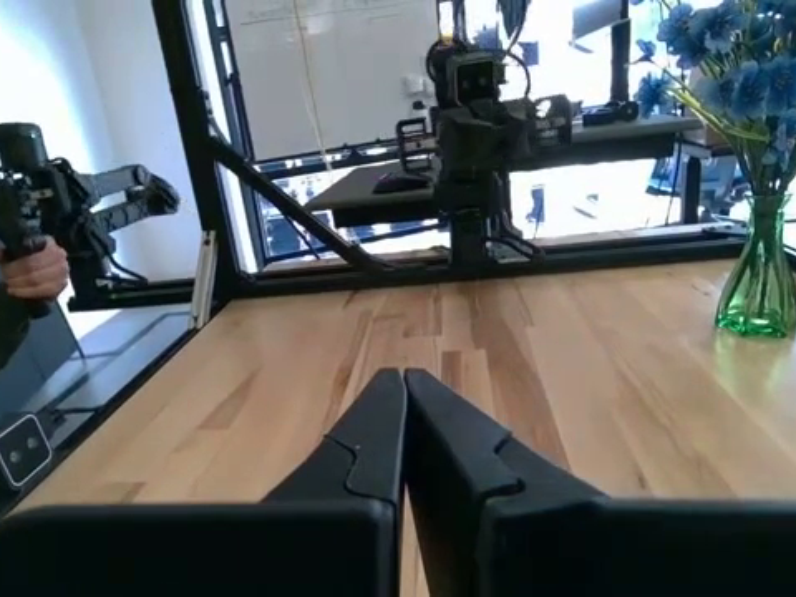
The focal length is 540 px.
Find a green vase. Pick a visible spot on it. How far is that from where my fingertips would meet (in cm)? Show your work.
Where the fingertips would meet: at (409, 391), depth ≈ 10.9 cm
Green vase: at (762, 296), depth ≈ 48.1 cm
Ahead = object depth − fingertip depth = 48.1 − 10.9 = 37.2 cm
Right of the fingertips ≈ 35.4 cm
Down from the fingertips ≈ -2.1 cm
Distance = √(ahead² + right² + down²) = √(37.2² + 35.4² + (-2.1)²) = 51.4 cm
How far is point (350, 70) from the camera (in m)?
2.973
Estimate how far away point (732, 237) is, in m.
0.707
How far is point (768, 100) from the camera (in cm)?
34.6
